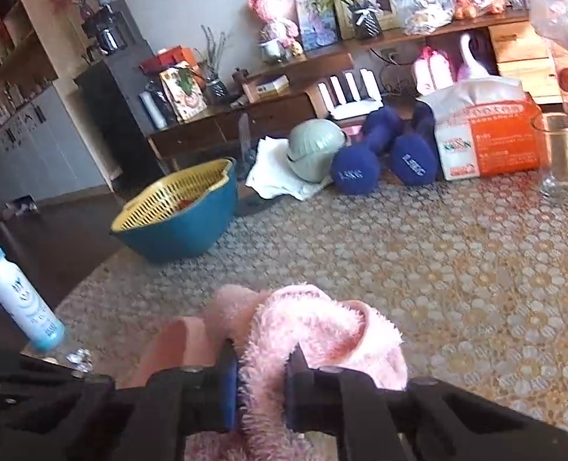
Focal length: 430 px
What distance is the cloth near (318, 329) from the camera at (centimeters)? Just the number.

12.4

Where in the image can you see a bottle?

(21, 300)

How far from pixel (439, 294) is pixel (438, 284) (centimeters)? Just the number.

1.3

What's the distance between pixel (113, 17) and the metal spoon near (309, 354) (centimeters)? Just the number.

No metal spoon in this image.

If I'm looking through this camera, how far away is pixel (50, 327) (centimeters)? Just the number.

49.1

